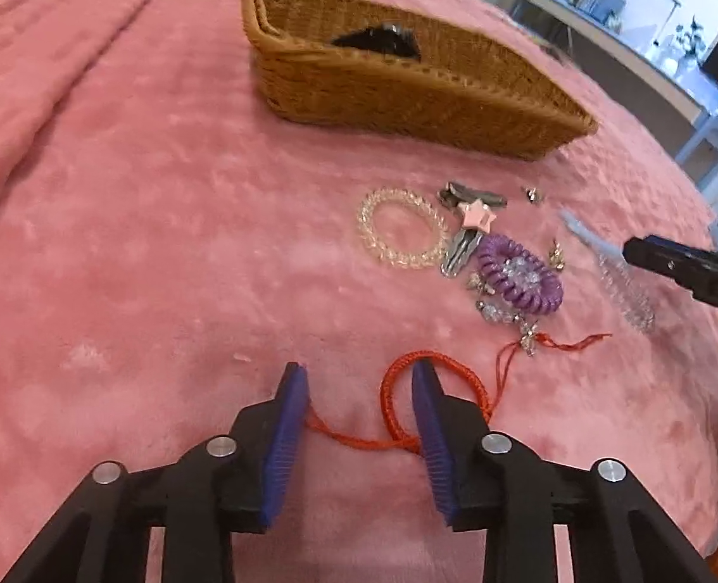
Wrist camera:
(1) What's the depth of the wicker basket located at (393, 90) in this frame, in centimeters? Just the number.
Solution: 20
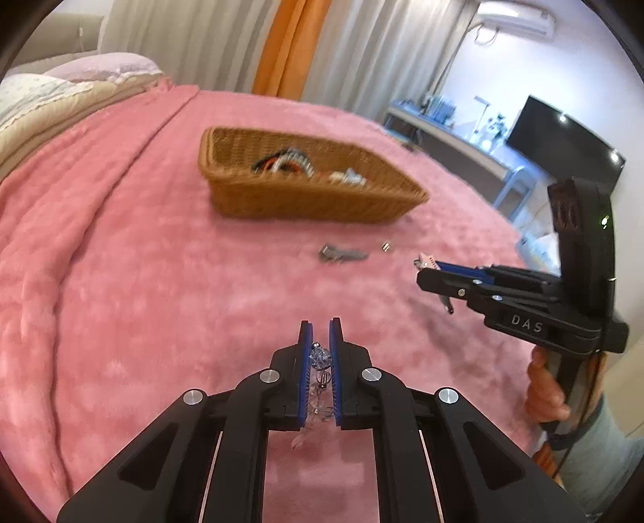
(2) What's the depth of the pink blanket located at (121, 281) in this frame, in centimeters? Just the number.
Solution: 14
